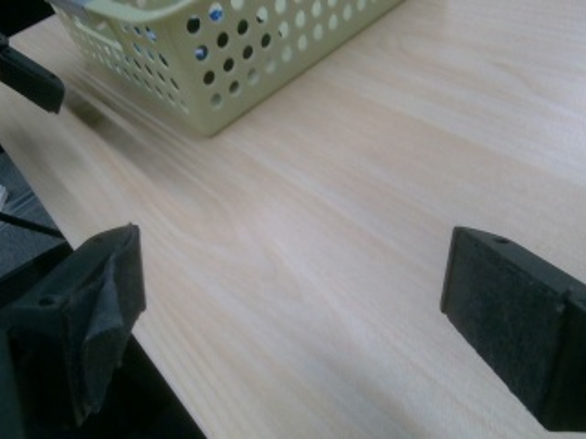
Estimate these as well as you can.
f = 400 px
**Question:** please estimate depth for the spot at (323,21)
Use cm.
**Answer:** Estimated at 26.8 centimeters.

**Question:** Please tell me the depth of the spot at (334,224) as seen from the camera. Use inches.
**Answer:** 7.8 inches, roughly.

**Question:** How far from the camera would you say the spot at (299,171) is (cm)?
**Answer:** I'd estimate 22.4 centimeters.

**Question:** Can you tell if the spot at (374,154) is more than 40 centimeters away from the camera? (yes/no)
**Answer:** No.

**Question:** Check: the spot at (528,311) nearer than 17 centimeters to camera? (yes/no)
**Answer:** Yes.

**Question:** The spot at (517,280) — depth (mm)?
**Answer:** I'd estimate 80 millimeters.

